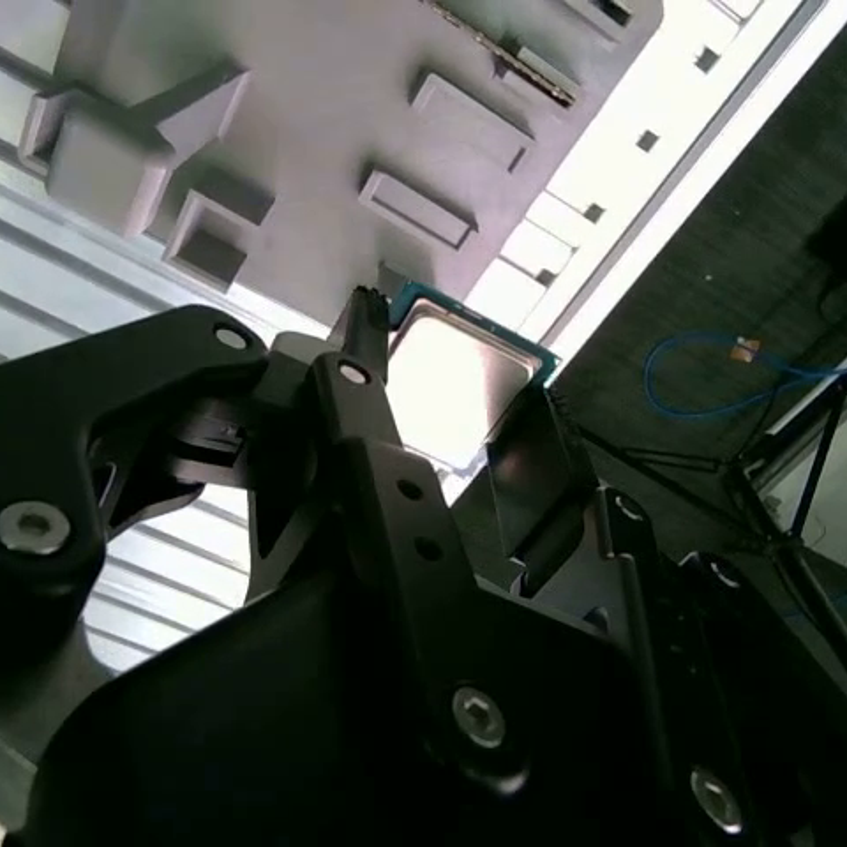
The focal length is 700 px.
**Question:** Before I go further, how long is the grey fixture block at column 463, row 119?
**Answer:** 5.5 centimetres

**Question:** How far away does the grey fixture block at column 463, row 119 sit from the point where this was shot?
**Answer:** 30.7 centimetres

